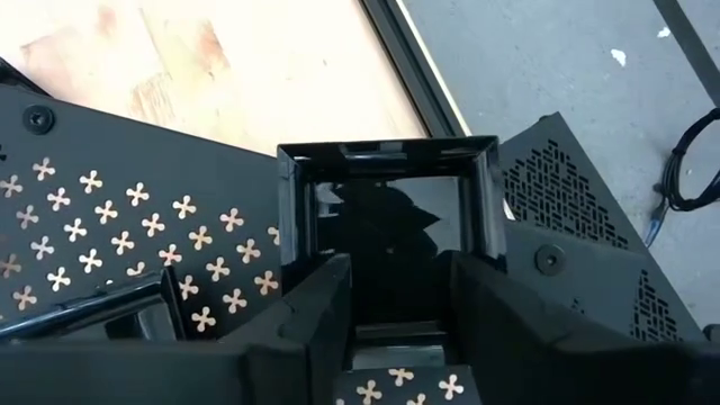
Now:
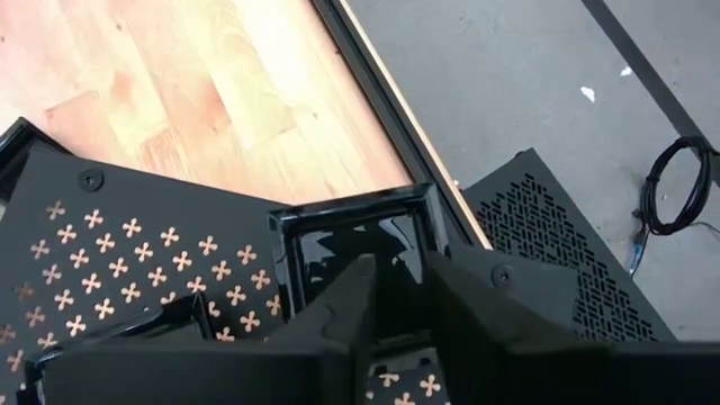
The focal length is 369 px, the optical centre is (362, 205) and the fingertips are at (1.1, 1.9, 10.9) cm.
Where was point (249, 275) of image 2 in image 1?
[234, 245]
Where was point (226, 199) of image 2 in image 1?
[213, 151]
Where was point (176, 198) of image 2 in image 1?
[148, 147]
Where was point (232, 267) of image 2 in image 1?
[213, 234]
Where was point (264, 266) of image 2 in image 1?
[253, 234]
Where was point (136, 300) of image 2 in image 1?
[97, 271]
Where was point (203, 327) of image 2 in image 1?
[171, 309]
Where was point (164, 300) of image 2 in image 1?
[131, 272]
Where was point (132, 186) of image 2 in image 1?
[91, 129]
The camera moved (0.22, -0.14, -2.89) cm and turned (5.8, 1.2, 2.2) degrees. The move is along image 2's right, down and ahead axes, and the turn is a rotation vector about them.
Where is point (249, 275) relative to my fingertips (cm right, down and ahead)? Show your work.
Same point in image 1: (234, 245)
Lens distortion: small
Corrected for the turn = (234, 245) rotated by (-5.8, -1.2, -2.2) degrees = (225, 289)
Disparity in x = 225 - 249 = -24 px
Pixels from centre = 225 - 362 = -137 px
Depth = (focal length * move right - pixels from centre * move ahead) / disparity = (369 * 0.22 - (-137) * (-2.89)) / (-24) = (81.18 - 395.93) / (-24) = -314.75 / (-24) = 13.1 cm
Right of the camera = (x - centre x) * depth / focal length = (249 - 362) * 13.1 / 369 = -4.0 cm
Down from the camera = (y - centre y) * depth / focal length = (275 - 205) * 13.1 / 369 = 2.5 cm
Offset = (right, down, depth) - fingertips = (-4.0, 2.5, 13.1) - (1.1, 1.9, 10.9) = (-5.1, 0.6, 2.2) cm
Would closing now pinch that exact spot? no
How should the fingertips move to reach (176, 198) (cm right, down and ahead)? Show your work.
Same point in image 1: (148, 147)
Lens distortion: small
Corrected for the turn = (148, 147) rotated by (-5.8, -1.2, -2.2) degrees = (138, 193)
Disparity in x = 138 - 176 = -38 px
Pixels from centre = 138 - 362 = -224 px
Depth = (focal length * move right - pixels from centre * move ahead) / disparity = (369 * 0.22 - (-224) * (-2.89)) / (-38) = (81.18 - 647.36) / (-38) = -566.18 / (-38) = 14.9 cm
Right of the camera = (x - centre x) * depth / focal length = (176 - 362) * 14.9 / 369 = -7.5 cm
Down from the camera = (y - centre y) * depth / focal length = (198 - 205) * 14.9 / 369 = -0.3 cm
Offset = (right, down, depth) - fingertips = (-7.5, -0.3, 14.9) - (1.1, 1.9, 10.9) = (-8.6, -2.2, 4.0) cm
Would closing now pinch that exact spot? no
